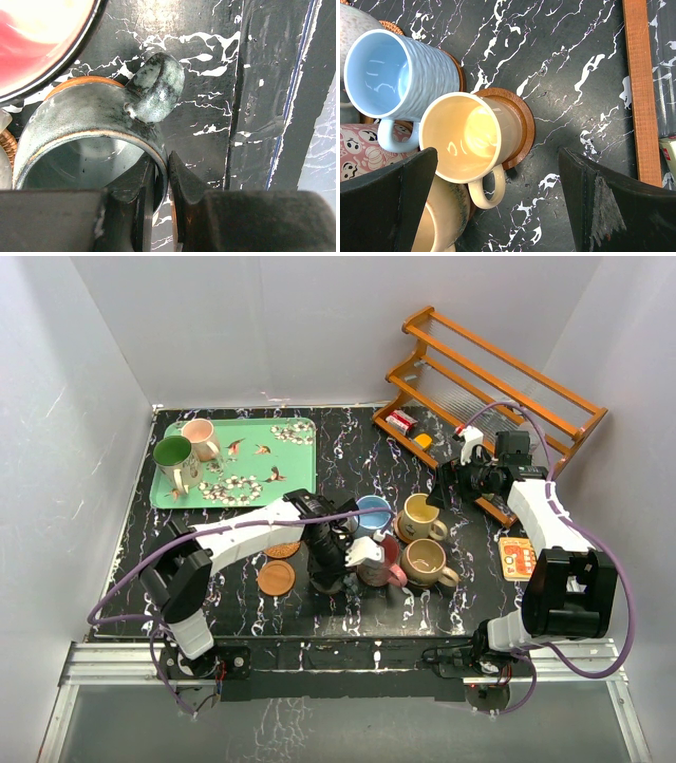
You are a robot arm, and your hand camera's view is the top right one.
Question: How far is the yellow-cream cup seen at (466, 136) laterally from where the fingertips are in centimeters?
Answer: left: 3.7

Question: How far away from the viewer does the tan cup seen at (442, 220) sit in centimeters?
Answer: 20.8

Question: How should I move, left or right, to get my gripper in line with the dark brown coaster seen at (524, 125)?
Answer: right

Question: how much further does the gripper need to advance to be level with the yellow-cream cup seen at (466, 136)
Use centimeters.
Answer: 5.5

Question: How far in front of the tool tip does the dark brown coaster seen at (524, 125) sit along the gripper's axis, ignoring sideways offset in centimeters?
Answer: 8.6

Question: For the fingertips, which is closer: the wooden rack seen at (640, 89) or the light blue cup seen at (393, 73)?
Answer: wooden rack

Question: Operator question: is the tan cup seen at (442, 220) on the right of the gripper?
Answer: No

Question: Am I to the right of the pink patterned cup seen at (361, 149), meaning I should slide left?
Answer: Yes

